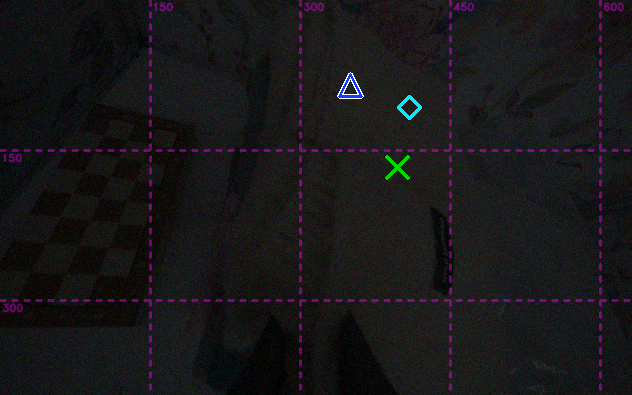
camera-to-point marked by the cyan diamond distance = 22 cm.
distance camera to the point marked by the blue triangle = 18 cm.
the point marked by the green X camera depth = 19 cm.
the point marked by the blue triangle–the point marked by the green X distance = 7 cm.
